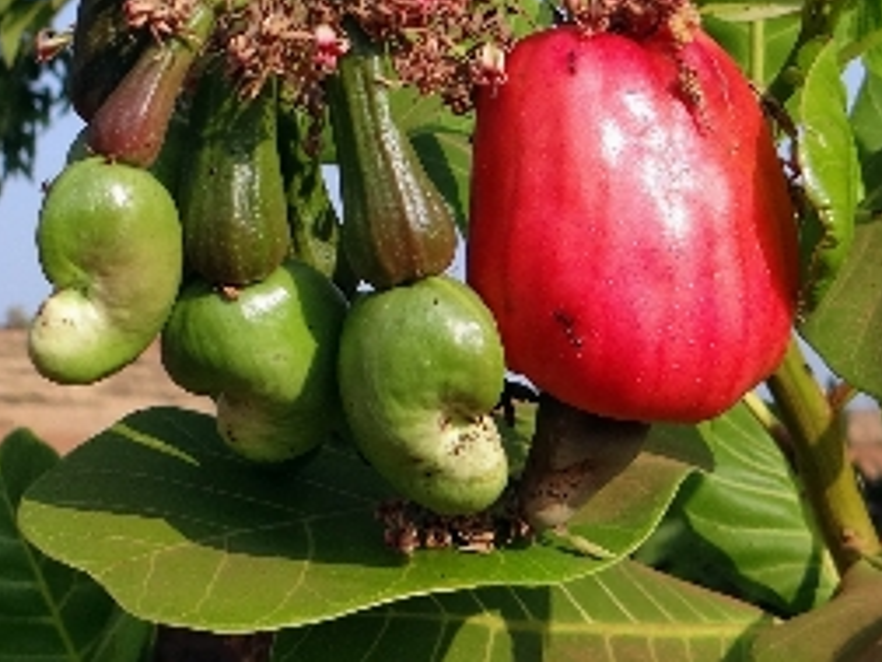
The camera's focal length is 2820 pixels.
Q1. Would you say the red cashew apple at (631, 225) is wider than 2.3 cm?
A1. yes

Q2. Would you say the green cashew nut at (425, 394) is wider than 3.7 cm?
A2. no

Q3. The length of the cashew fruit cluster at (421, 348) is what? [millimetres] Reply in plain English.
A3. Tip to tip, the cashew fruit cluster at (421, 348) measures about 126 mm.

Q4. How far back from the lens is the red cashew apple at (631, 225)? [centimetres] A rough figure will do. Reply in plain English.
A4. The distance between the lens and the red cashew apple at (631, 225) is 47 cm.

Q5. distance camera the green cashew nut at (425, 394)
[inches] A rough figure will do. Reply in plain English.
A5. The green cashew nut at (425, 394) has a depth from the camera of 18 in.

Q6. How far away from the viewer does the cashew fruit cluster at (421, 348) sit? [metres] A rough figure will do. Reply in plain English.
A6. From the viewpoint of this photo, the cashew fruit cluster at (421, 348) is 0.46 m away.

